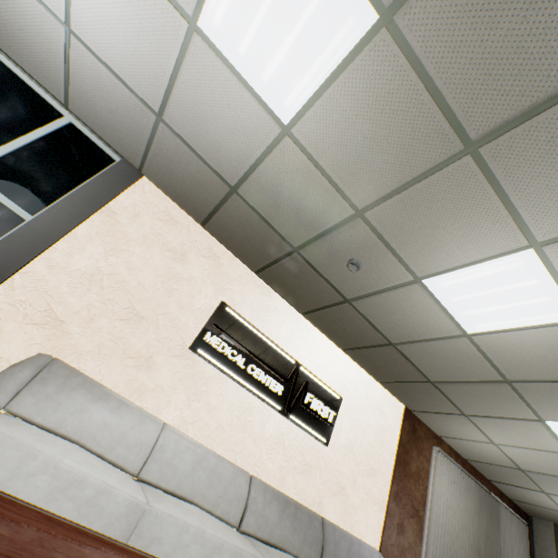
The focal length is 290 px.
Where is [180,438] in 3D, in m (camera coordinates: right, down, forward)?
(-1.01, 1.64, 3.01)

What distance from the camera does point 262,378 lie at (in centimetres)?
386

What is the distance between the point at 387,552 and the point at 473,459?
288cm

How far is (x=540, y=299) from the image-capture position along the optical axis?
2.63 m

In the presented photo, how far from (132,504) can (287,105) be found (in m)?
3.19

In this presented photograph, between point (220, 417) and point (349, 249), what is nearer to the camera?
point (349, 249)

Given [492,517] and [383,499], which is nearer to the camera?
[383,499]

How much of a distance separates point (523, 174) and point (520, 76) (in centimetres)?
63

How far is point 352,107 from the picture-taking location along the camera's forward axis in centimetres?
214

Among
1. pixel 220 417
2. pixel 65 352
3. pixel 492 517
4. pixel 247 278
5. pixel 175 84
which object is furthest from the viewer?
pixel 492 517

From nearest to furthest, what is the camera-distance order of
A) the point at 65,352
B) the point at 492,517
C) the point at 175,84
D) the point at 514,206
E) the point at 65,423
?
the point at 514,206 < the point at 65,423 < the point at 175,84 < the point at 65,352 < the point at 492,517

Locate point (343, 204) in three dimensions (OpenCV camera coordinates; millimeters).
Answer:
(625, -720, 2781)

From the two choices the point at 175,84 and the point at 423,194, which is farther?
the point at 175,84

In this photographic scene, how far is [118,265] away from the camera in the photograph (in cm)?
330

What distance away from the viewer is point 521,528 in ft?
20.8

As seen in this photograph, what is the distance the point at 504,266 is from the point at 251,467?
347cm

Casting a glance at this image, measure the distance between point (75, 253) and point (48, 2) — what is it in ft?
7.27

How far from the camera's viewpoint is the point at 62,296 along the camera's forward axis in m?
2.93

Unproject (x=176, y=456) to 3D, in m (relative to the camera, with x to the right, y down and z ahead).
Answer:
(-1.01, 1.75, 2.88)

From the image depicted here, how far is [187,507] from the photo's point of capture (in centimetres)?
248

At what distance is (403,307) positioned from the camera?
3.48 metres

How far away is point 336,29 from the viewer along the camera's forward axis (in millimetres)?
1856

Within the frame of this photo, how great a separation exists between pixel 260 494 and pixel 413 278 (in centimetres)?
294
